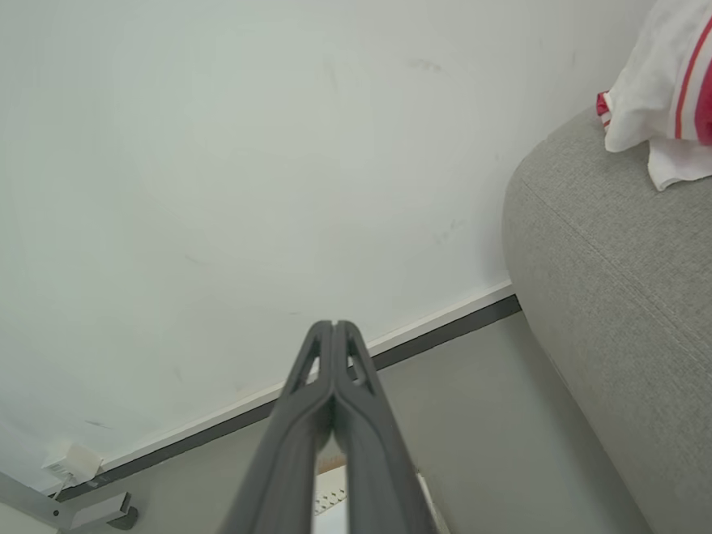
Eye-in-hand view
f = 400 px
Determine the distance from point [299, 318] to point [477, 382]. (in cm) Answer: 32.1 cm
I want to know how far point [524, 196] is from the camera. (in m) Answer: 0.399 m
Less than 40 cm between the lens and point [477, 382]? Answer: no
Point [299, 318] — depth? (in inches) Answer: 27.2 in
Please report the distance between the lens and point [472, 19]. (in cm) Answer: 48.3 cm
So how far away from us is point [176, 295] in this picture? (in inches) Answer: 25.6 in
